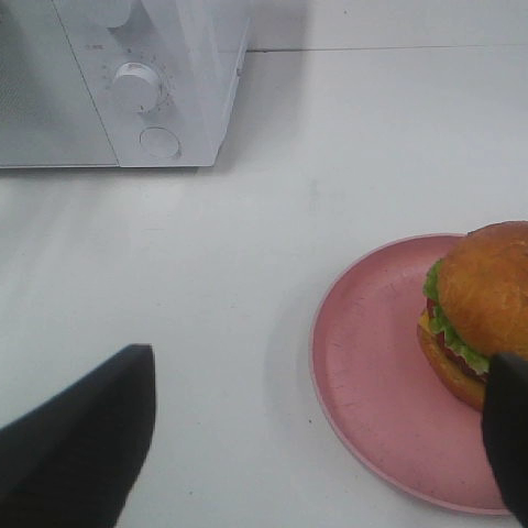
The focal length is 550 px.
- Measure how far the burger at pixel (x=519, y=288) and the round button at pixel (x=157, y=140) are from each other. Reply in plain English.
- About 14 in apart.
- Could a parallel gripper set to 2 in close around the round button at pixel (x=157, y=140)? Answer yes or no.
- Yes.
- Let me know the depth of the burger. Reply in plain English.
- Roughly 12 in.
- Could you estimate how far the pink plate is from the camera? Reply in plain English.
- Maybe 14 in.
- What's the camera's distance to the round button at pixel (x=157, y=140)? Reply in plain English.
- Close to 20 in.
